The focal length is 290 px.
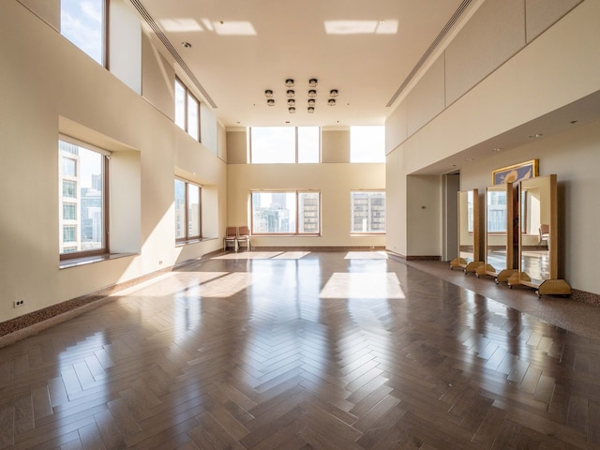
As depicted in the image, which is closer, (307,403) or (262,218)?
(307,403)

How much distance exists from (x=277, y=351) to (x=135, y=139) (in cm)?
444

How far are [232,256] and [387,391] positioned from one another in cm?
780

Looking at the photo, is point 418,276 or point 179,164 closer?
point 418,276

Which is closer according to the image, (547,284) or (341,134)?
(547,284)

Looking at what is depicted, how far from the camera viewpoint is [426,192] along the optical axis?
7.87 meters

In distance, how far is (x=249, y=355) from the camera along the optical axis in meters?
2.34

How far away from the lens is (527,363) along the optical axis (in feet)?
7.16

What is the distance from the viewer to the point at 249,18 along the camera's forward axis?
484 cm

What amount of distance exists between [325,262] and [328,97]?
4.59 m

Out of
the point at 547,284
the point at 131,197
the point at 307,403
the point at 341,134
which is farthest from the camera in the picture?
the point at 341,134

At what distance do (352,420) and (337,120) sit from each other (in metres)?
9.69

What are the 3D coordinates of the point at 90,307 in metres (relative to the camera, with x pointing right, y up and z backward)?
(-2.73, -1.08, -3.73)

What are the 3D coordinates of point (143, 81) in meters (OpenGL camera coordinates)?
(-2.81, 2.59, -5.16)

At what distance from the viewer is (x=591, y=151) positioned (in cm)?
376

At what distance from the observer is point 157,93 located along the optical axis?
18.5 feet

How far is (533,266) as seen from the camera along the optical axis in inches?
175

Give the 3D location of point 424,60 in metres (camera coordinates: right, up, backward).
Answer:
(2.62, 3.47, -6.04)

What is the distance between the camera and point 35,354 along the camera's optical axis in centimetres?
243

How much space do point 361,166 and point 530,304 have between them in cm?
787

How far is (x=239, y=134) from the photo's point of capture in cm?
1098

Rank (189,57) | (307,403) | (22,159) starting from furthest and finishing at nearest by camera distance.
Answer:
1. (189,57)
2. (22,159)
3. (307,403)

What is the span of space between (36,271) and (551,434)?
447cm
